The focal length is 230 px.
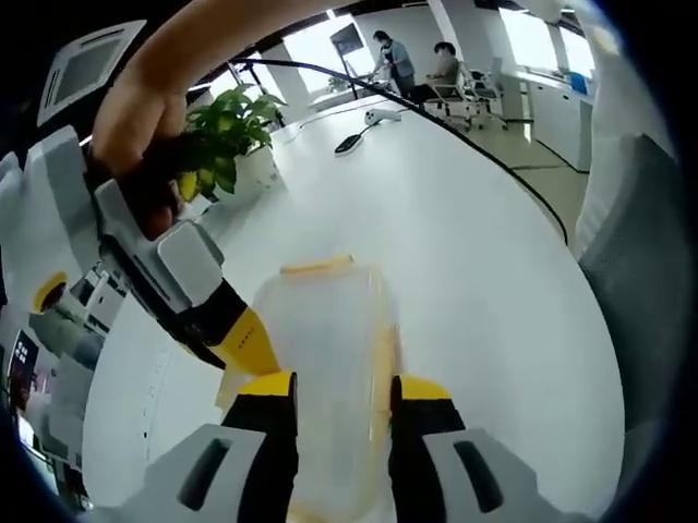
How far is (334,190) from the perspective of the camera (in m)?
0.413

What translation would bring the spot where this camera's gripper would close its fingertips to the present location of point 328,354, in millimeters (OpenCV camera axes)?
(-13, 28, 80)

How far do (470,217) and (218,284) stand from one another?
0.915ft

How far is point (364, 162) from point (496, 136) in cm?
266.7

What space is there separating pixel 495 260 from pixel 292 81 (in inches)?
190.75

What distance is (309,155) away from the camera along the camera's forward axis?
647 millimetres

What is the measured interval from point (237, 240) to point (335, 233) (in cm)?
22.8

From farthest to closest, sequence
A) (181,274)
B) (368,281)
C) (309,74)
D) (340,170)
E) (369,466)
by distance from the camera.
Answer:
(309,74)
(340,170)
(368,281)
(369,466)
(181,274)

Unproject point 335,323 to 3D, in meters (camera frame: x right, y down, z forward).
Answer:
(-0.010, 0.053, 0.225)

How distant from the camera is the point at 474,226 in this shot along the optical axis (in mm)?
242

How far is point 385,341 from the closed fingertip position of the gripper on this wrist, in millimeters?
81

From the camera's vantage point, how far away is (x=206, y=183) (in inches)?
15.53

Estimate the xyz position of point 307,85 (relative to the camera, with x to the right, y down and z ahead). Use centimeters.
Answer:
(-71.9, -347.8, 327.2)

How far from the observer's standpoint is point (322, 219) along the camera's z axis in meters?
0.358

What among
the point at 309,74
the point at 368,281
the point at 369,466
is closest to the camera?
the point at 369,466

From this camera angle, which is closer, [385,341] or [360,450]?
[360,450]

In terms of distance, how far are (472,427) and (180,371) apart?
1.180 feet

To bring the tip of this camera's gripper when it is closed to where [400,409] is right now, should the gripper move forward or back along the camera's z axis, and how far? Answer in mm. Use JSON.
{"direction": "back", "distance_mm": 50}

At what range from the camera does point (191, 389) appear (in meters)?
0.223

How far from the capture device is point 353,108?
1.087 m

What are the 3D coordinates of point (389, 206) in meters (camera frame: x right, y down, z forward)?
(0.065, -0.092, 0.321)

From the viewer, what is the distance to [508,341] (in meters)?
0.150

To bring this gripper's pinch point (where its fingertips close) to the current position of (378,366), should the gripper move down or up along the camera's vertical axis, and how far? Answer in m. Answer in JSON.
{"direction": "down", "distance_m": 0.031}

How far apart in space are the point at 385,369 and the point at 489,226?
202mm

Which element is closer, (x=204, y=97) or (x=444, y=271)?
(x=444, y=271)

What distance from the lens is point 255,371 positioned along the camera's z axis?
0.337ft

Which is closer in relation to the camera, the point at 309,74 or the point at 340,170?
the point at 340,170
